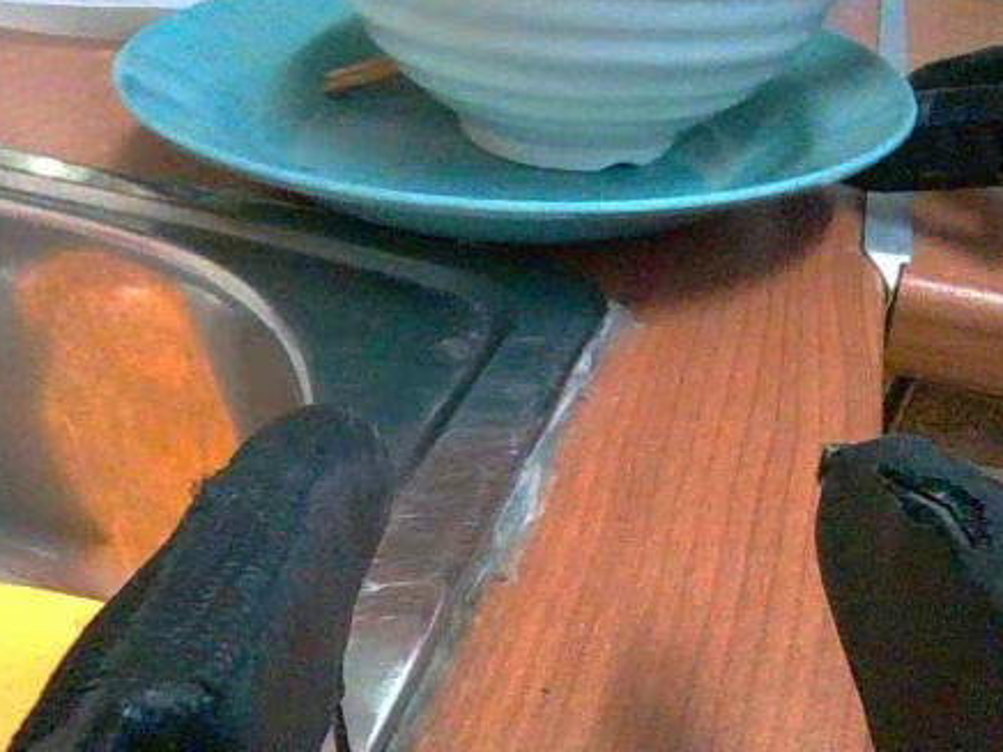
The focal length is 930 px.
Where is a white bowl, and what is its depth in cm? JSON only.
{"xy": [583, 17], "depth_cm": 21.7}
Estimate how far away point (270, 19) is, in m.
0.32
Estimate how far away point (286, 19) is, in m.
0.33
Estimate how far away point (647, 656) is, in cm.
15.4
